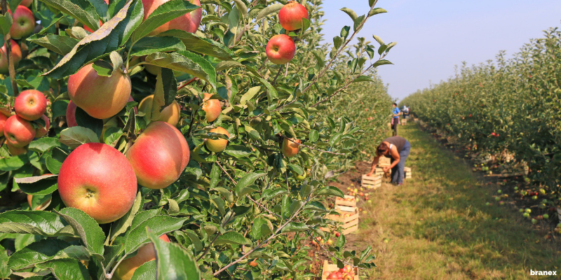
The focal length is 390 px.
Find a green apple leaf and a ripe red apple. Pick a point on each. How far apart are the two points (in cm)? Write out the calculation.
Green apple leaf: at (85, 229), depth ≈ 37.6 cm
Ripe red apple: at (97, 182), depth ≈ 37.9 cm
Gap across the image ≈ 4.7 cm
Depth gap = 37.9 − 37.6 = 0.3 cm
Straight-line distance = √(gap across the image² + depth gap²) = √(4.7² + 0.3²) = 4.7 cm
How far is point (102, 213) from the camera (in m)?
0.387
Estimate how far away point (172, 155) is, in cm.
42.1
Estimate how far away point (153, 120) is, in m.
0.435
